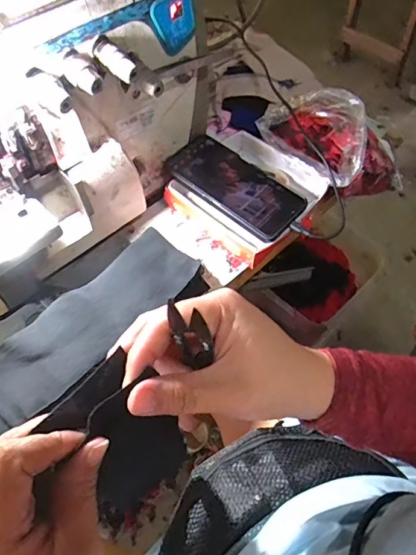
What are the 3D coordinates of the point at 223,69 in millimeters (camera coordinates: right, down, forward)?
(23, -309, 659)

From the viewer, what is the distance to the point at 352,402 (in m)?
0.261

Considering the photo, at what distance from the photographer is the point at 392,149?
617mm

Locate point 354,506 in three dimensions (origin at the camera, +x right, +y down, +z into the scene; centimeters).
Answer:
(10.4, 16.2, 31.3)

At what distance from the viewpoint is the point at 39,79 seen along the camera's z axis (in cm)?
35.7

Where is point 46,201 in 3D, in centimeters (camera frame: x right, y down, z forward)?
(-16.0, -7.6, 43.8)

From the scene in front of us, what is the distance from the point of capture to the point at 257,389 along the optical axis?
0.239m

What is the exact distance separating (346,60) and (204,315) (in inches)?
87.28

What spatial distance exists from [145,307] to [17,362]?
0.386ft

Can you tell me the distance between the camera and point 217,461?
40.5 centimetres

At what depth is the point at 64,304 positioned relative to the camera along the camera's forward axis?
0.393 meters

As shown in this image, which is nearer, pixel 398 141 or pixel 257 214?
pixel 257 214

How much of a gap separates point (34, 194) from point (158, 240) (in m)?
0.125

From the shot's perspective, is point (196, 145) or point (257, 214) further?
point (196, 145)

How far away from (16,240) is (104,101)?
15.3cm

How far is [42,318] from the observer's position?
0.383 metres

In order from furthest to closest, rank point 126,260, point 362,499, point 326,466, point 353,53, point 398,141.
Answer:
point 353,53 → point 398,141 → point 126,260 → point 326,466 → point 362,499

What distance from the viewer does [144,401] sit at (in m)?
0.218

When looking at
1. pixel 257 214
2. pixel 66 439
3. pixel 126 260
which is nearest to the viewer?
pixel 66 439

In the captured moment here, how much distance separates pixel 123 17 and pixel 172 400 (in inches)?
13.31

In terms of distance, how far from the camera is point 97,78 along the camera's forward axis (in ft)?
1.175

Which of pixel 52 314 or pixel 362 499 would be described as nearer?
pixel 362 499

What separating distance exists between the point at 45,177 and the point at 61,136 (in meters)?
0.045
